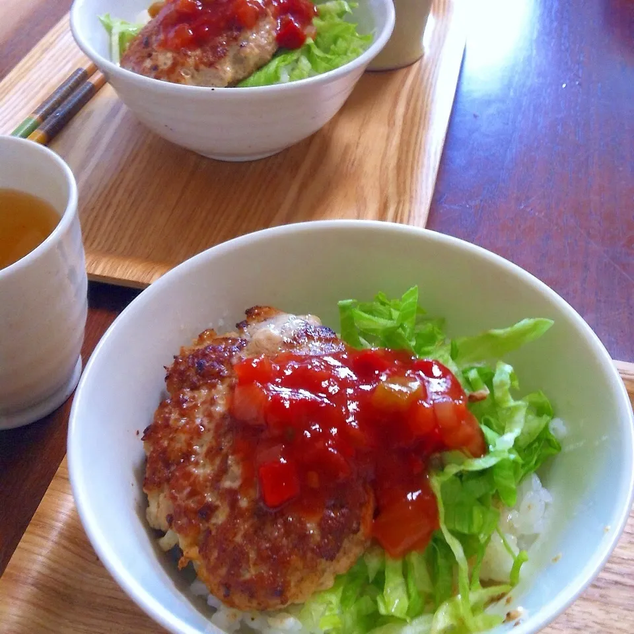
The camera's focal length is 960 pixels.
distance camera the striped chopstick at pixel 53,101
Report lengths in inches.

18.6 inches

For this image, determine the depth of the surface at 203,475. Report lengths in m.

0.303 meters

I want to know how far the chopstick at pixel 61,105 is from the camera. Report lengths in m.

0.471 meters

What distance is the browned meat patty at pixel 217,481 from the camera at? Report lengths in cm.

30.2 centimeters

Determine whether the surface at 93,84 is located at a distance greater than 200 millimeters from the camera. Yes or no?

yes

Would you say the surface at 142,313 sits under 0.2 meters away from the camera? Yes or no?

no

